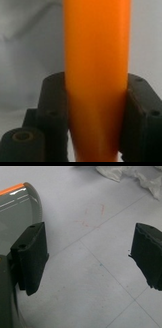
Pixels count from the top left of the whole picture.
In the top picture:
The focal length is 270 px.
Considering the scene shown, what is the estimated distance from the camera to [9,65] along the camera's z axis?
0.140m

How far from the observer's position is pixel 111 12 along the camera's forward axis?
83 millimetres

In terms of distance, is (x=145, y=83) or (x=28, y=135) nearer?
(x=28, y=135)

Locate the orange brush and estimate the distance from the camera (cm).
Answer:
(95, 26), 8.3 cm

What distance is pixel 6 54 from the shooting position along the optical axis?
139 millimetres

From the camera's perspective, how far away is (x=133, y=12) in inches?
6.21

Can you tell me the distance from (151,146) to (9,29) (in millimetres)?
96

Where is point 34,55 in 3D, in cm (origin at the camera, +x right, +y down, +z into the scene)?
(-2.5, -1.4, 14.4)

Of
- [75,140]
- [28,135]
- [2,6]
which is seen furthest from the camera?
[2,6]

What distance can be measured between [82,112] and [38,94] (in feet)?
0.200

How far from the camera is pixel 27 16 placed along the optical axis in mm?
139

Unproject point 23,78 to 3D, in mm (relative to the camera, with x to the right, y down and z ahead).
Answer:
(-31, -1, 144)

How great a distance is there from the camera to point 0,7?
135mm

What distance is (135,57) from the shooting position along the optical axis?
162 mm

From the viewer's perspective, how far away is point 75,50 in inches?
3.40

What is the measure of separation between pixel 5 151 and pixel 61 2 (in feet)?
0.324

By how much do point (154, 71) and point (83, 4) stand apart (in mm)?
98

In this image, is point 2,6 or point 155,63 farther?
point 155,63
